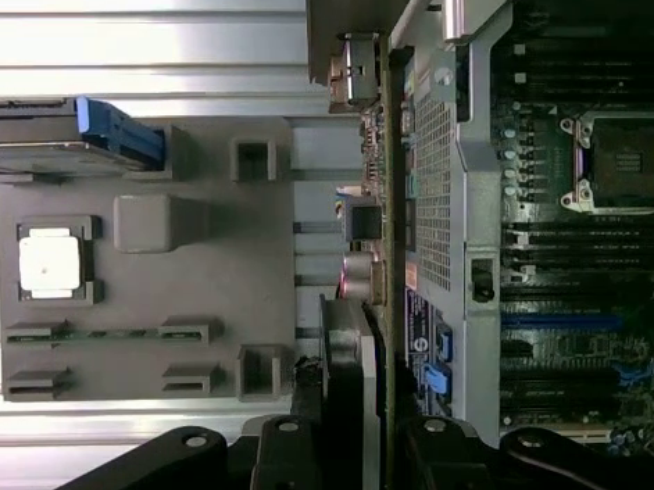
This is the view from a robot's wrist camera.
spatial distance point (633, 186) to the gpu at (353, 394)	355mm
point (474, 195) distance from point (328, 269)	188mm
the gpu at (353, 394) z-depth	126mm
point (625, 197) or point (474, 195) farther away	point (625, 197)
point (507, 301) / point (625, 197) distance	115mm
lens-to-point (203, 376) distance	389mm
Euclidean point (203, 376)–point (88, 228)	135mm
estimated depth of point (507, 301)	399mm
